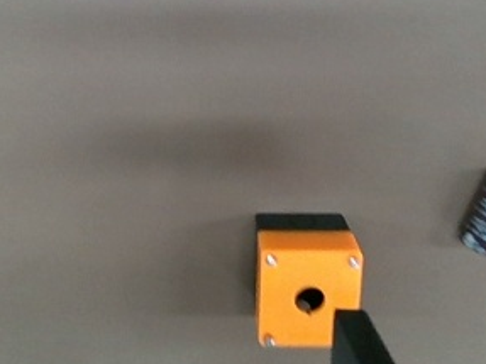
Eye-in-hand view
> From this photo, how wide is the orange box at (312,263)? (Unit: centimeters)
about 7.4 centimeters
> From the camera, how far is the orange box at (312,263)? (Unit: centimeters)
about 46.7 centimeters
